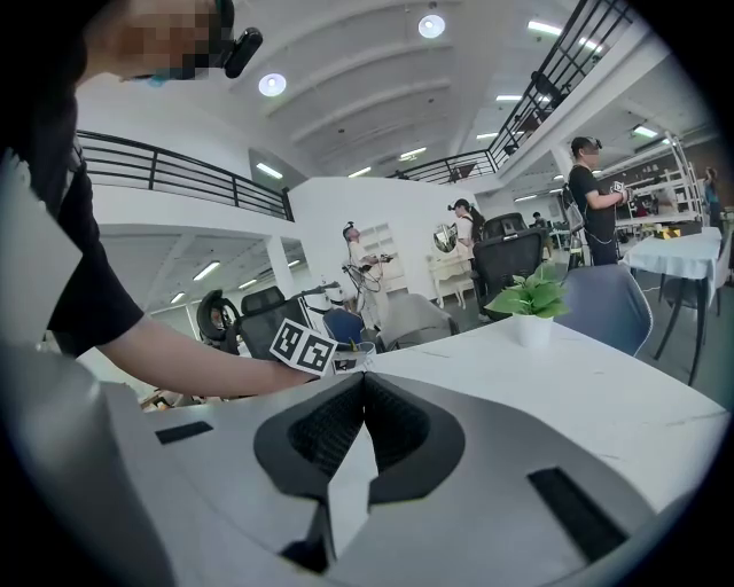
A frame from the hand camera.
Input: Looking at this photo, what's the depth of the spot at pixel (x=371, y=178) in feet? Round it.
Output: 11 feet
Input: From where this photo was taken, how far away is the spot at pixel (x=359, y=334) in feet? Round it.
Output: 5 feet
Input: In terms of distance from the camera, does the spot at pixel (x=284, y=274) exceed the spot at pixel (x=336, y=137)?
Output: no
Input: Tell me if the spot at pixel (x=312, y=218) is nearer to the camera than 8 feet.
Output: no
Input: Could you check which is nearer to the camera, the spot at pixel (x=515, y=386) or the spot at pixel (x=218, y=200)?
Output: the spot at pixel (x=515, y=386)
